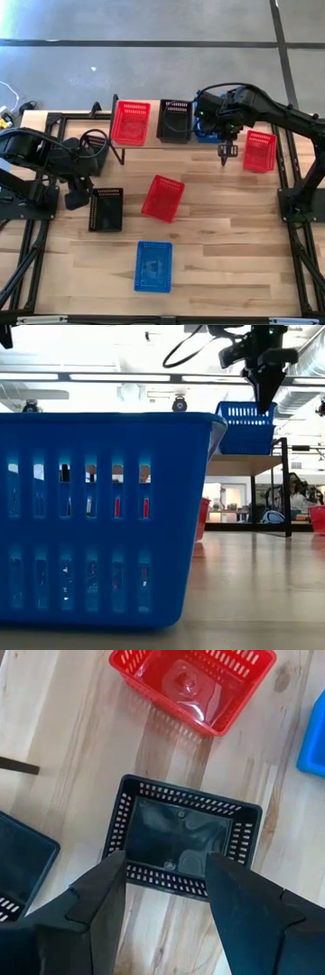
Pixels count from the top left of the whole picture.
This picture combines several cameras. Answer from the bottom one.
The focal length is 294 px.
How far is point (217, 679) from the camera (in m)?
0.378
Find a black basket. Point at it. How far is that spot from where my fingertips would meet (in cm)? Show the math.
Where the fingertips would meet: pixel (171, 866), depth: about 11.0 cm
Black basket: pixel (183, 834), depth: about 36.9 cm
Ahead = object depth - fingertip depth = 36.9 - 11.0 = 25.9 cm
Right of the fingertips: about 3.9 cm
Down from the fingertips: about 0.5 cm
Straight-line distance = sqrt(ahead^2 + right^2 + down^2) = sqrt(25.9^2 + 3.9^2 + 0.5^2) = 26.2 cm
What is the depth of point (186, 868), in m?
0.368
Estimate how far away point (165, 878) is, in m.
0.346
